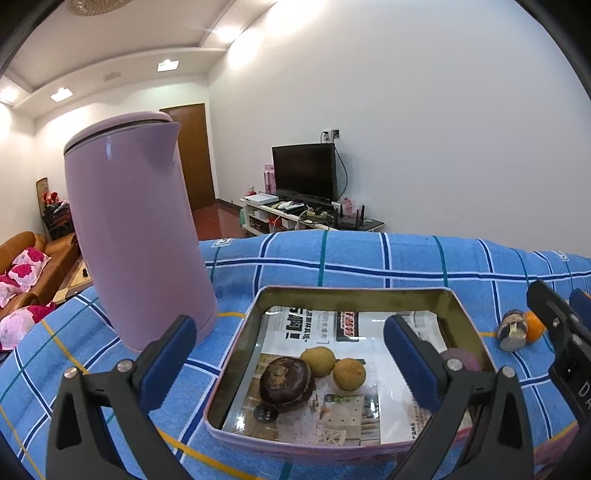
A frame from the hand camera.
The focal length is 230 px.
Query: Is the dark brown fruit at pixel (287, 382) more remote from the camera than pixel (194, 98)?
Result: No
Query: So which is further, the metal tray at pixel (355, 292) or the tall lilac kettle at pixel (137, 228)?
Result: metal tray
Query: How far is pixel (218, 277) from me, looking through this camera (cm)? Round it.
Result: 30
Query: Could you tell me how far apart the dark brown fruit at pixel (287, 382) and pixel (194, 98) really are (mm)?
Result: 4729
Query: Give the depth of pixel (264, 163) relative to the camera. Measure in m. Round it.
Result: 2.53
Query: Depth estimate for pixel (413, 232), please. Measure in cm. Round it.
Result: 132
